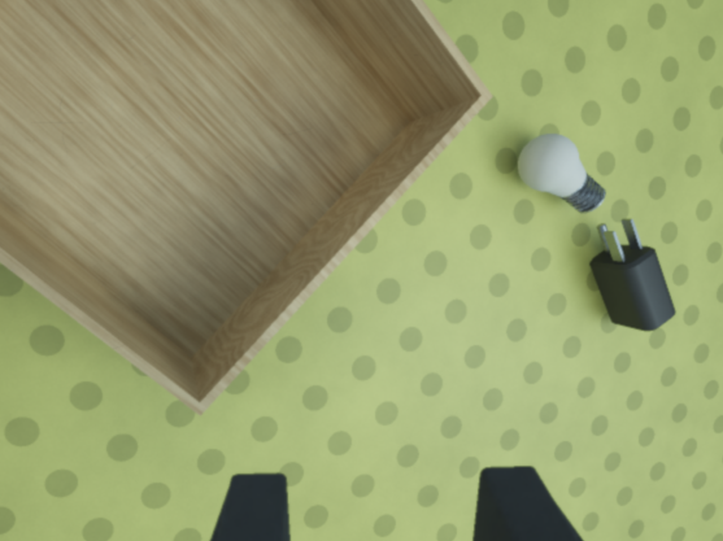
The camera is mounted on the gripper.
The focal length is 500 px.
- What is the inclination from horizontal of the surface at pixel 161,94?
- 0 deg
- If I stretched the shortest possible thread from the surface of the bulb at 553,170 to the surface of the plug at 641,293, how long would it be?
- 0.6 inches
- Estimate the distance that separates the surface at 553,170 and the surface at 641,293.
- 3.4 inches
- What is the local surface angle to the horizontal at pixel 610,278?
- 90 deg
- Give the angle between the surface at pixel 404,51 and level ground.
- 90 deg
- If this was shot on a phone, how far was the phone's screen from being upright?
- 67 deg
